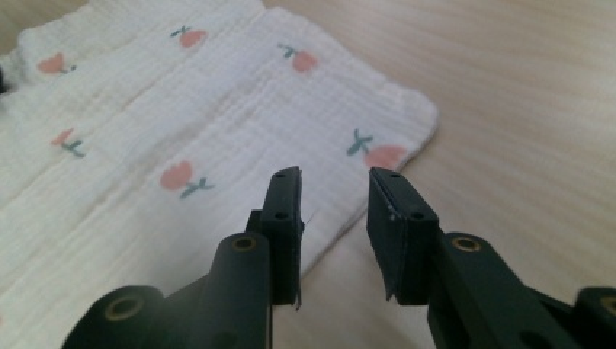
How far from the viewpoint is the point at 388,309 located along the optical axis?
11.6 cm

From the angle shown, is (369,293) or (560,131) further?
(560,131)

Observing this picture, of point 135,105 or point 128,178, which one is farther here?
point 135,105

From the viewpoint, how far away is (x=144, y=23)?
8.91 inches

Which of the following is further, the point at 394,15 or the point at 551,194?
the point at 394,15

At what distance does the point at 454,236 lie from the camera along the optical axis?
71mm

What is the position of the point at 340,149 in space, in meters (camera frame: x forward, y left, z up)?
(0.153, -0.016, 0.012)

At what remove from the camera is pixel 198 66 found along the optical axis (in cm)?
19.6

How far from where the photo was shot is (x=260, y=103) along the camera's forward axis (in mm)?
174

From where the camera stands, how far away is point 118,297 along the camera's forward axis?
0.190 ft

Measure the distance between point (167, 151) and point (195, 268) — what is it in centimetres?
6.6

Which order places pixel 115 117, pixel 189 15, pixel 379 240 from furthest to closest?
pixel 189 15 → pixel 115 117 → pixel 379 240

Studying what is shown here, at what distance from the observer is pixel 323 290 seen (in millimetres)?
122

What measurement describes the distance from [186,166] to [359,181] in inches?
3.40

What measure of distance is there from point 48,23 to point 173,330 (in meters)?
0.30

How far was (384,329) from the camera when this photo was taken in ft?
0.37

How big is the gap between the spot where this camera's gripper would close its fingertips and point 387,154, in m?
0.05

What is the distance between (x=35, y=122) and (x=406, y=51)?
0.23 meters

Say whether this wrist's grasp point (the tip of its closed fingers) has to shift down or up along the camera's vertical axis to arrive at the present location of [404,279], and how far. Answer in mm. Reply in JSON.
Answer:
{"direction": "down", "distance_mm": 19}

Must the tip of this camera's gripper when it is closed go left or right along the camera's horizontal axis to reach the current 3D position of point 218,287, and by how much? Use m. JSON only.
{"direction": "left", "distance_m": 0.025}

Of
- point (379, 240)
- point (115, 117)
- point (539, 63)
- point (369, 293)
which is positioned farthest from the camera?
point (115, 117)

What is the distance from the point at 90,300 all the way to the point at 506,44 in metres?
0.24

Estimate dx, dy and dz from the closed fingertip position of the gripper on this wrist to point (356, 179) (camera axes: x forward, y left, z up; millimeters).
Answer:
(32, -14, 4)

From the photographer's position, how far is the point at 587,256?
0.12 meters

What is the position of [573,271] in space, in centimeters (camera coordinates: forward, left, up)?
(11.4, -9.7, -3.5)

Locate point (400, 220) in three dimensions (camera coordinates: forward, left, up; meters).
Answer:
(0.075, -0.022, -0.011)

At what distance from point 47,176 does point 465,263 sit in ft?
0.67
